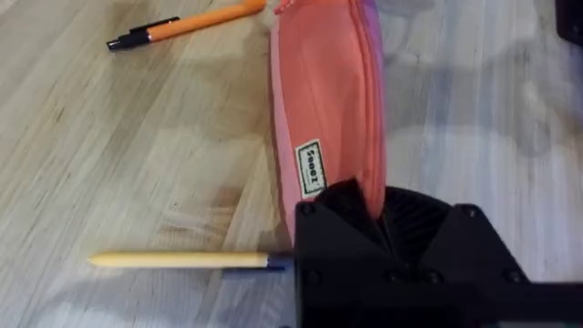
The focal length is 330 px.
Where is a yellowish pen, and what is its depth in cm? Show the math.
Location: (178, 260)
Opposite edges: (87, 260), (268, 260)
Size in pixels = 268 - 87 = 181 px
Real size ≈ 11.7 cm
Distance = focal length * real size / size in pixels = 330 * 11.7 / 181 = 21.3 cm
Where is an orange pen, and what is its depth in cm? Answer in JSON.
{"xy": [187, 23], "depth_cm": 28.8}
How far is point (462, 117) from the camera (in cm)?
32.6
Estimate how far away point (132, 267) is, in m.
0.219
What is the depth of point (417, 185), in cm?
28.7
